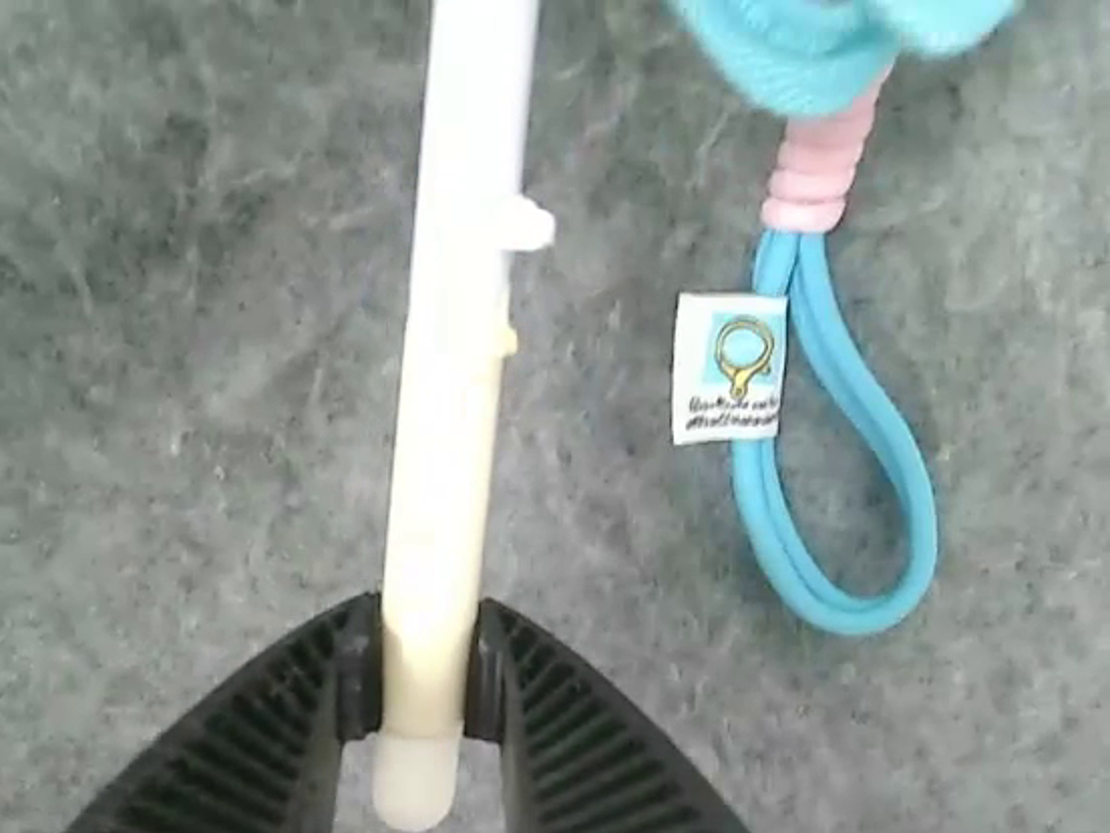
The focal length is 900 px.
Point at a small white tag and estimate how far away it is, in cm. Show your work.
Pixel: (728, 347)
Edge pixels: (726, 439), (732, 294)
Size in pixels = sqrt((732 - 726)^2 + (439 - 294)^2) = 145 px
Physical size ≈ 3.0 cm
Depth = focal length * physical size / size in pixels = 900 * 3.0 / 145 = 18.6 cm
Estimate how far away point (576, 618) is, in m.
0.200
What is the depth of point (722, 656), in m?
0.206
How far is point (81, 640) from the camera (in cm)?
19.0
